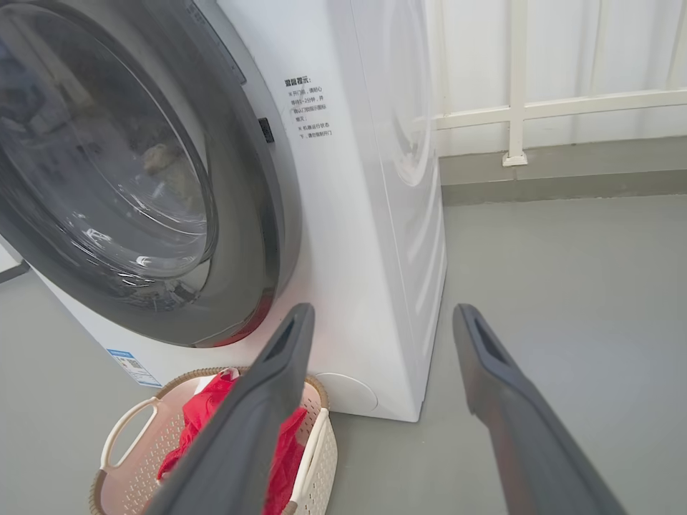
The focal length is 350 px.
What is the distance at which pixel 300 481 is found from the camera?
356mm

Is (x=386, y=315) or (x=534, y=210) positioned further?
(x=534, y=210)

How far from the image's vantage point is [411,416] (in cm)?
48.4

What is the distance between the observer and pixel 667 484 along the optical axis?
364mm

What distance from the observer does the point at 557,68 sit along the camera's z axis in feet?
2.799

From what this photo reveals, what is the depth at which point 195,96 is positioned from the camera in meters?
0.257

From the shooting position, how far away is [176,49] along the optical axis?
0.793 ft

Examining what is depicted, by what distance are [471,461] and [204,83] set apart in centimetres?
51.7

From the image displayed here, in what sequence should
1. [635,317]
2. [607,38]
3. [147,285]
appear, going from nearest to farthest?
[147,285] < [635,317] < [607,38]

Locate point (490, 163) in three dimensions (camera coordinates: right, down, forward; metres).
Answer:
(0.441, -0.282, 1.016)

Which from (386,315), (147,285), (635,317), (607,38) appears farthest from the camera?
(607,38)

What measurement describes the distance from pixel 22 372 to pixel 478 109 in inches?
53.72

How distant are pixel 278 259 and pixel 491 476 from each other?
1.281ft

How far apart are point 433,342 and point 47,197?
23.35 inches

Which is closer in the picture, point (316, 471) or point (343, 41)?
point (343, 41)

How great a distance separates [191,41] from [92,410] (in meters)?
0.772

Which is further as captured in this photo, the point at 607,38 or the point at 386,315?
the point at 607,38

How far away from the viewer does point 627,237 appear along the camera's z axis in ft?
2.406

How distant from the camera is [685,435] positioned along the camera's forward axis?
39.8cm

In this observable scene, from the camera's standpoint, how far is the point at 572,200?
90.5cm

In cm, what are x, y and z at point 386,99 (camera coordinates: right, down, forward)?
(4.2, -15.5, 33.8)

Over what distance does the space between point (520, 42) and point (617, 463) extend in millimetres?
888

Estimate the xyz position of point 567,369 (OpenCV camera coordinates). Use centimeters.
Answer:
(35.3, 17.8, 52.4)
